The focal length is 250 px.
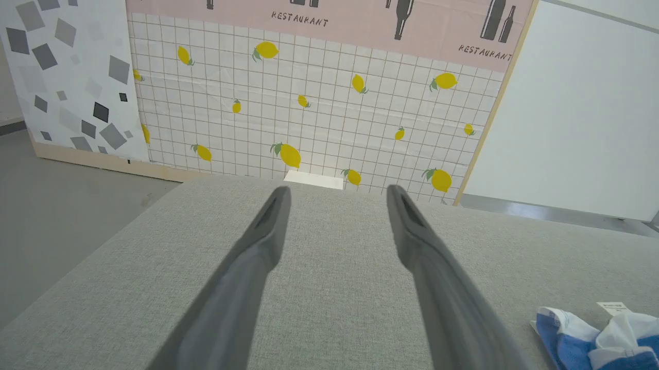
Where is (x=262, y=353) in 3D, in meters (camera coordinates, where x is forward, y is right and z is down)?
(0.198, -0.051, 0.143)

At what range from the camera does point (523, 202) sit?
46.59 inches

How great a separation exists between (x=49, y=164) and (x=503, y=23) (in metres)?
1.823

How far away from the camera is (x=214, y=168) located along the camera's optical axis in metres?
1.014

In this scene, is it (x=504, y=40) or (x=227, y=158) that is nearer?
(x=504, y=40)

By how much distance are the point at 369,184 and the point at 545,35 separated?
0.851 metres

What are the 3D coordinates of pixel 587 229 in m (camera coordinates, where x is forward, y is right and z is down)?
(0.465, 0.504, 0.106)

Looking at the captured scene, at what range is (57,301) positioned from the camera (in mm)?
222

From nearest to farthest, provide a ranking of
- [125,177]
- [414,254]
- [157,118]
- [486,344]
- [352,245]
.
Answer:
1. [486,344]
2. [414,254]
3. [352,245]
4. [157,118]
5. [125,177]

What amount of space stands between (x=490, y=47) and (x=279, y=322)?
0.935m

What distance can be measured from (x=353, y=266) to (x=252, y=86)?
75.7cm

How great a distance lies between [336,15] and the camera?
2.477 feet

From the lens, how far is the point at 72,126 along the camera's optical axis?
974 millimetres

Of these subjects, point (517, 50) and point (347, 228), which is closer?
point (347, 228)

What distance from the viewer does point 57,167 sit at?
1042 millimetres

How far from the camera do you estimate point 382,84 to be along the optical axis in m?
0.831

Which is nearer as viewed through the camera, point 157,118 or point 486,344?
point 486,344

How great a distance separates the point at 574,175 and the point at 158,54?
5.805 ft

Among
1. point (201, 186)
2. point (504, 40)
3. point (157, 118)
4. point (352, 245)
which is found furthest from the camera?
point (157, 118)

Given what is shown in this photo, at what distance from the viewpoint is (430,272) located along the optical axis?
0.260 feet

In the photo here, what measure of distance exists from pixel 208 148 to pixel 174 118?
0.157 meters

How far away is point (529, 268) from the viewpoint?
1.059 feet

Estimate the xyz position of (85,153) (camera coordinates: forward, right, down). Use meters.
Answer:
(1.030, -1.016, -0.092)
